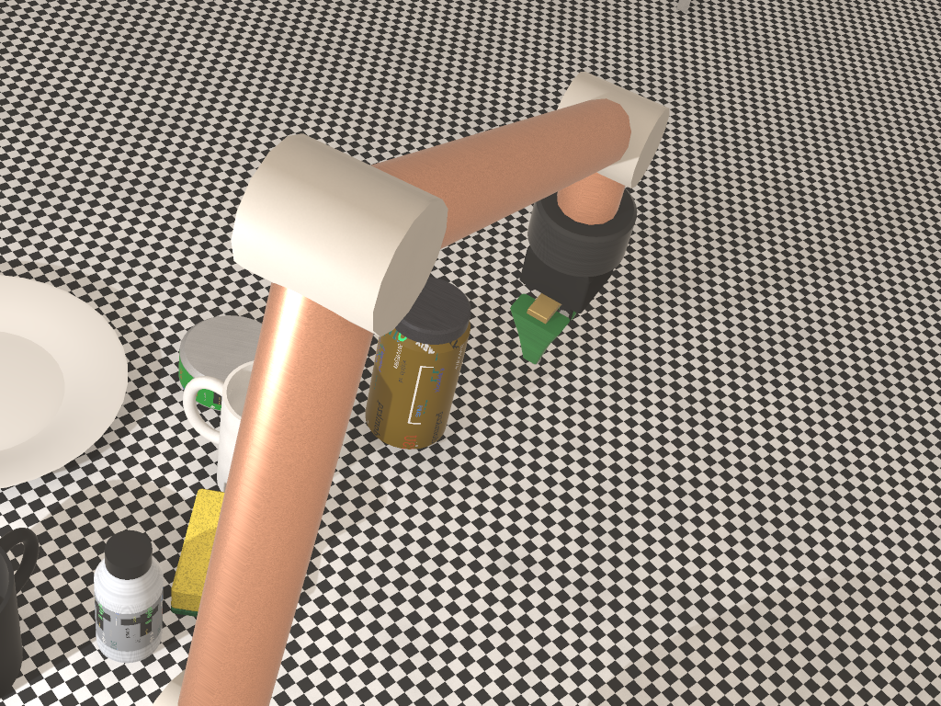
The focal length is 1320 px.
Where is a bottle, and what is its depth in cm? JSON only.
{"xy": [129, 598], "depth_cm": 85.7}
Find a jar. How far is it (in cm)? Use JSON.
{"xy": [419, 369], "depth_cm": 101.2}
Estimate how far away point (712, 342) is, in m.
1.246
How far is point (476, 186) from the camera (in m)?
0.601
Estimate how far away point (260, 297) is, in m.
1.180
